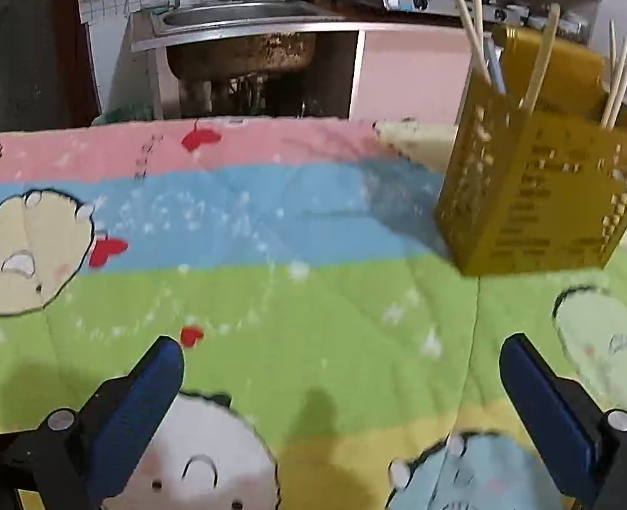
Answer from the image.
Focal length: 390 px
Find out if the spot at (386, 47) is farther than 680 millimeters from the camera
Yes.
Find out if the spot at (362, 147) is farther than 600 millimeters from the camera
No.
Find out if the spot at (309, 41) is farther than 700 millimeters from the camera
Yes.
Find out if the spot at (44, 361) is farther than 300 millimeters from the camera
No.
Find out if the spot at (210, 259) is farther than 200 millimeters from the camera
Yes.
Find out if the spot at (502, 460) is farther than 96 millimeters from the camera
Yes.
